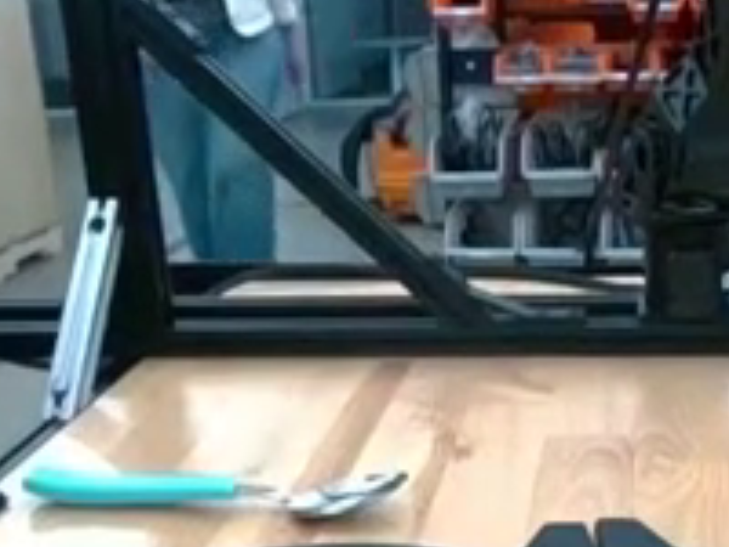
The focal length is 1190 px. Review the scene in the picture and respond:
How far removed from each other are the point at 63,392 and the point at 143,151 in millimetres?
165

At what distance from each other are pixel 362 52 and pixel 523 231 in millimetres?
2530

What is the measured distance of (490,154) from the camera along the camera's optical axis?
2.630 meters

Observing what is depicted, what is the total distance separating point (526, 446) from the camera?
1.996 feet

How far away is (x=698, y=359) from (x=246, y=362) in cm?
28.9

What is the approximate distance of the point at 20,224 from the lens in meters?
4.299

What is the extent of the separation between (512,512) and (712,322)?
25.3cm

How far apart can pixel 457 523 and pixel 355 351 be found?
0.256 meters

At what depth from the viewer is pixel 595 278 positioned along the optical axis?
80.5 centimetres

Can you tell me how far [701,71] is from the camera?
2.123 ft

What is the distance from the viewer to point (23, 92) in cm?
436.4

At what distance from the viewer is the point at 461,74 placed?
2.639 meters

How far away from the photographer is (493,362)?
733 mm

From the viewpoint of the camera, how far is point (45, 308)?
33.48 inches

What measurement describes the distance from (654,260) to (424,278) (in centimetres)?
14.6

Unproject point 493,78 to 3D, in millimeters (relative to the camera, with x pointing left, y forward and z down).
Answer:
(-289, 2601, -423)

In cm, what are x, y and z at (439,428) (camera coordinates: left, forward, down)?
(-4.2, 64.1, 8.5)

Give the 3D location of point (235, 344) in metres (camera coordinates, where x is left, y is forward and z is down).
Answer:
(0.084, 0.793, 0.048)
